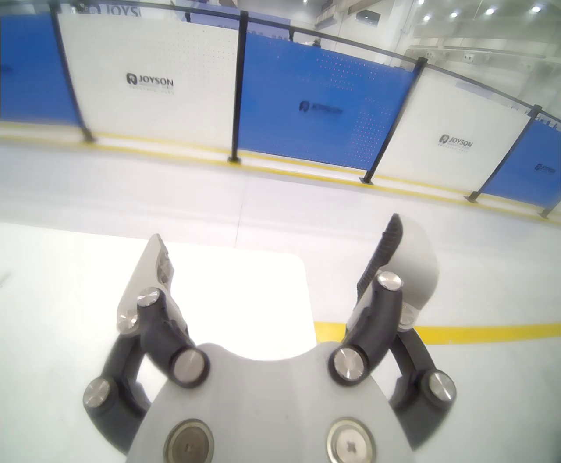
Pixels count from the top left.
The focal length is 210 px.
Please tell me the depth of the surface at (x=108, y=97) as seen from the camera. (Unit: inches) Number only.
71.4
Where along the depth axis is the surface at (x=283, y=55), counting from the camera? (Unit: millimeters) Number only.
1623
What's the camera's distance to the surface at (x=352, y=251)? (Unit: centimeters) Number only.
145.6
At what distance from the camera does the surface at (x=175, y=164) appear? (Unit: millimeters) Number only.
1881
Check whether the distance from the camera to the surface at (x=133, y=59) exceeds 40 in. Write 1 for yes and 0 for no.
1
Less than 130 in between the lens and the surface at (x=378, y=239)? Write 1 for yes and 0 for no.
1
